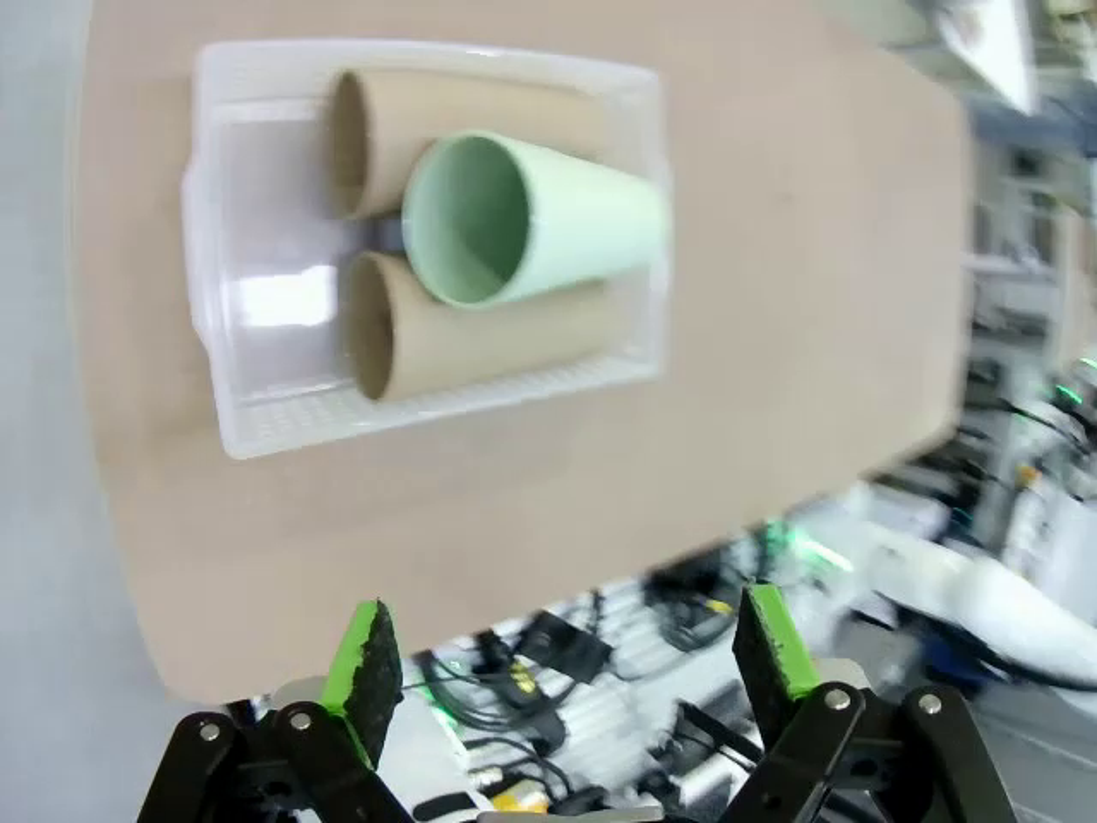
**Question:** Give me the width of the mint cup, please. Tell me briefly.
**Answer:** The mint cup: about 0.070 metres.

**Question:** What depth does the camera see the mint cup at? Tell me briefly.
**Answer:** 0.337 metres.

